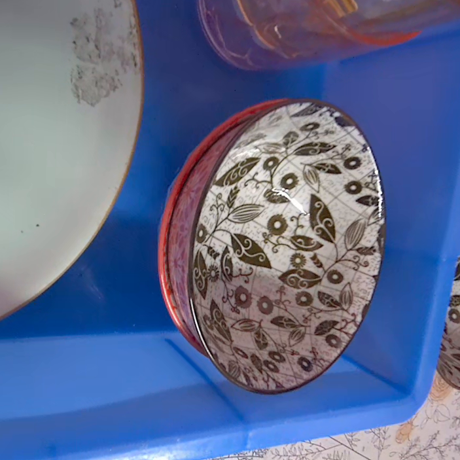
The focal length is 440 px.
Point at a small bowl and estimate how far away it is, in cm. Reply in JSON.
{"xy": [273, 219], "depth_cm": 24.0}
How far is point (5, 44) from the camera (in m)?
0.168
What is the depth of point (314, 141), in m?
0.205
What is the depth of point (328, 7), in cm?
14.7
